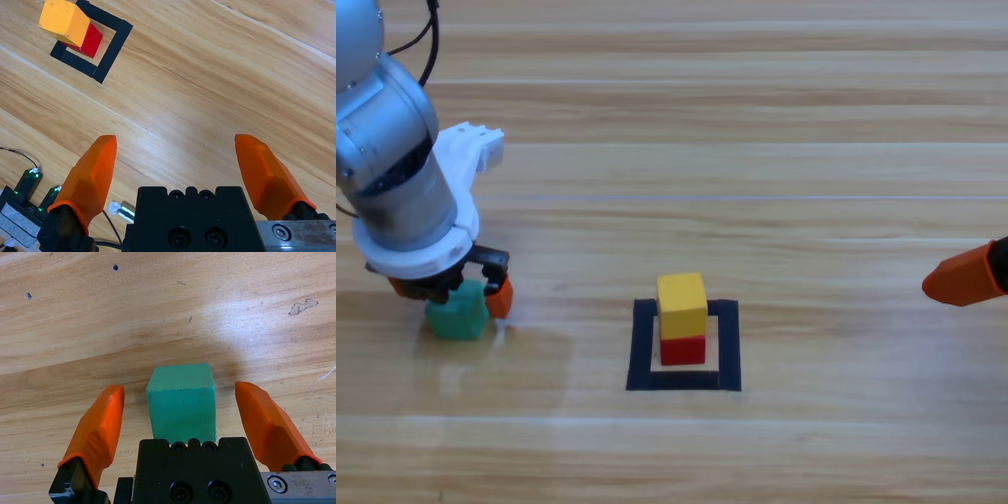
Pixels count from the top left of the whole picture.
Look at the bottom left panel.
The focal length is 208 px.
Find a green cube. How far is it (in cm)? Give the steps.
Location: (181, 401)
Opposite edges: (148, 405), (215, 402)
Apparent size = √((215 - 148)² + (405 - 402)²) = 67 px
True size ≈ 3.9 cm
Depth = focal length · true size / apparent size = 208 · 3.9 / 67 = 12.1 cm
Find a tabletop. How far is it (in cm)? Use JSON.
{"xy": [210, 310], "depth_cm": 13.7}
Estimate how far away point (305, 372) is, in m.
0.15
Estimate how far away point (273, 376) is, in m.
0.15
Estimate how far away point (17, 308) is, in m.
0.15
